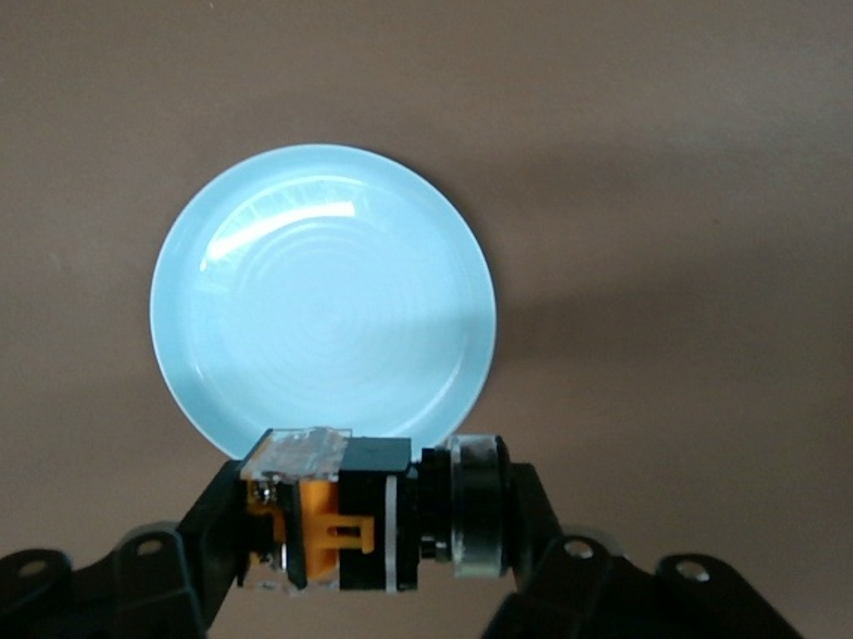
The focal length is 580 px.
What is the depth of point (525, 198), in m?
0.314
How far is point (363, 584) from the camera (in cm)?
13.7
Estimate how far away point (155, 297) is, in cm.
30.7
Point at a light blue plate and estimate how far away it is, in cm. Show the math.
Location: (322, 288)
Edges: (150, 303), (492, 295)
Apparent span = sqrt((492 - 150)^2 + (303 - 295)^2) = 342 px
Real span ≈ 18.2 cm
Distance from the camera = focal length * real span / apparent span = 580 * 18.2 / 342 = 30.9 cm
